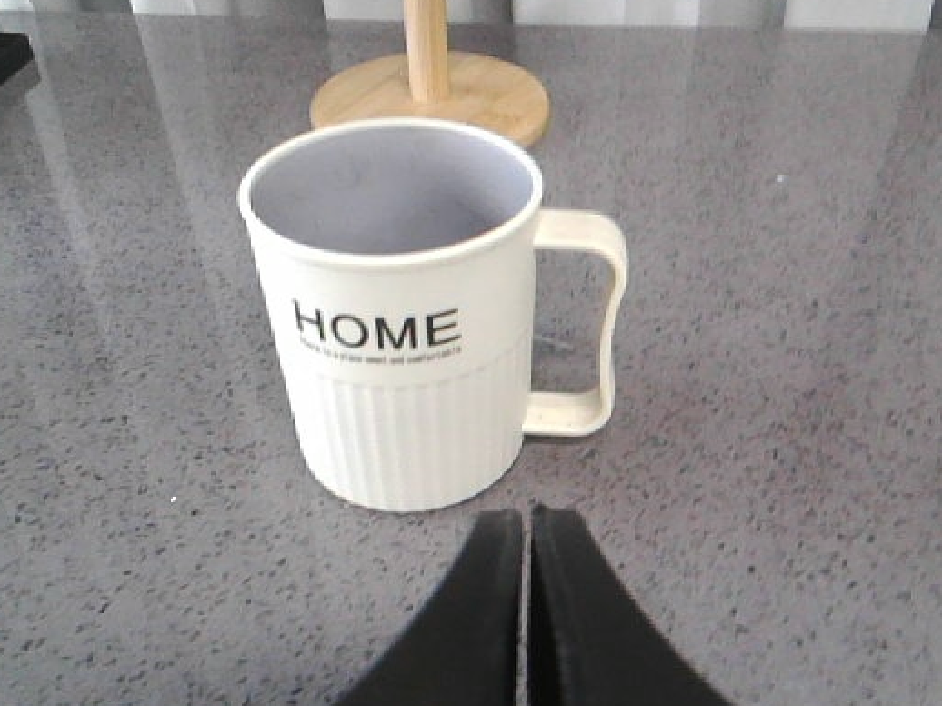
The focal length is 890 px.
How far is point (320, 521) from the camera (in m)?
0.282
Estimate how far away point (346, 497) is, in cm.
28.5
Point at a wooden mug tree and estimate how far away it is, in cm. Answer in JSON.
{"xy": [437, 80], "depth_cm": 49.3}
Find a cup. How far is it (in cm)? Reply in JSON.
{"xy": [400, 230], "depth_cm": 30.3}
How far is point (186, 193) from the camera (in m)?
0.437
